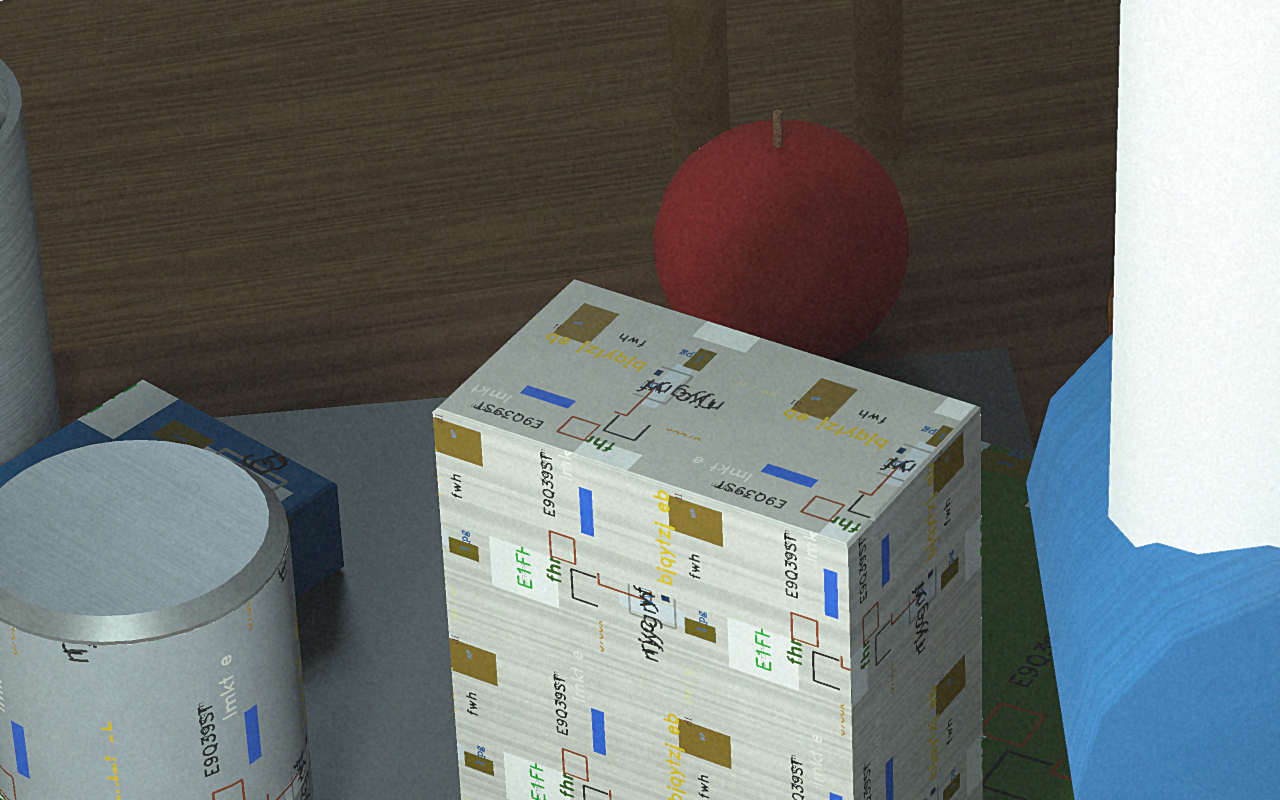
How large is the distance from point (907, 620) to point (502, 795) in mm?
115

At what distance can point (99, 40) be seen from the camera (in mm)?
3259

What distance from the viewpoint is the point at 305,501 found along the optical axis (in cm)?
141.8

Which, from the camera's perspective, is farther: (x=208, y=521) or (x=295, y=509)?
(x=295, y=509)

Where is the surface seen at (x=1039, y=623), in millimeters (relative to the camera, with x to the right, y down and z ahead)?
(98, 55, 1392)

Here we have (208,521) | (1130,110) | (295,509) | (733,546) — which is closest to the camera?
(1130,110)

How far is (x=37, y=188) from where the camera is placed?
313.5cm

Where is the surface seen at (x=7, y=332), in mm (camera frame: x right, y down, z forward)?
(-158, -17, 1423)

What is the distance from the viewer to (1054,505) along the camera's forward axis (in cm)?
109.8

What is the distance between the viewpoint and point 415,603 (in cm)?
142.7

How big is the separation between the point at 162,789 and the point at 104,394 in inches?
10.09

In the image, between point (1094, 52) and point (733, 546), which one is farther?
point (1094, 52)

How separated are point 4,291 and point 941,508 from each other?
12.33 inches

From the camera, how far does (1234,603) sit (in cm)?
102.5

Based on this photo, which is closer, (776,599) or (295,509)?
(776,599)

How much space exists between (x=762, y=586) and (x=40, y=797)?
193 mm

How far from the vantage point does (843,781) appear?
120.4 centimetres

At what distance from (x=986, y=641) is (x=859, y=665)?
203 millimetres

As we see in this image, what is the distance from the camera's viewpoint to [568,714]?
1239 millimetres

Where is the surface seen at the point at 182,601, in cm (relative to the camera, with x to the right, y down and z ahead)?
(-10.1, 4.4, 125.0)

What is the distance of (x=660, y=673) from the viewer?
1216mm

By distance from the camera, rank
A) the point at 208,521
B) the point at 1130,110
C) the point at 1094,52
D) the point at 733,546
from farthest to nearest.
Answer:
the point at 1094,52
the point at 208,521
the point at 733,546
the point at 1130,110

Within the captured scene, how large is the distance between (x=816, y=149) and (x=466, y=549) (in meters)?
0.281
